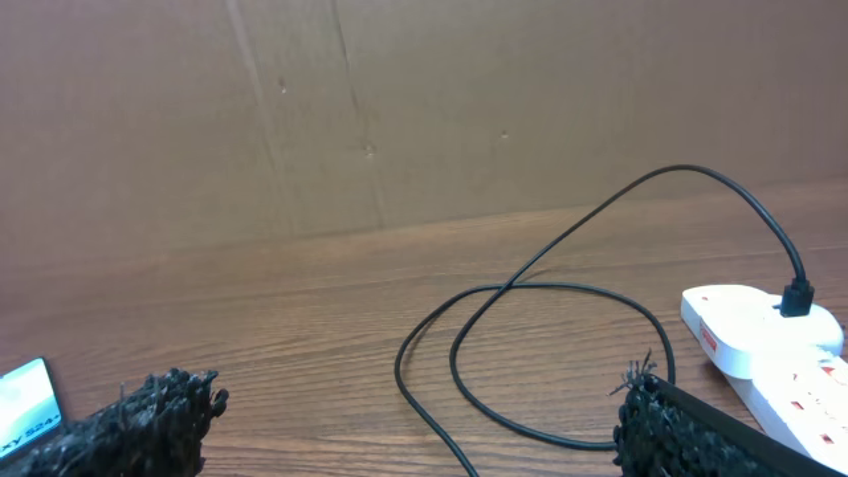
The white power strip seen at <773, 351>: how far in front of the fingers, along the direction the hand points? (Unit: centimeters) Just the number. 13.6
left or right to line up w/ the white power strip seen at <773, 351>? right
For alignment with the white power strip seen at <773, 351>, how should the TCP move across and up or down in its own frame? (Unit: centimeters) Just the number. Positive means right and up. 21.3, -10.0
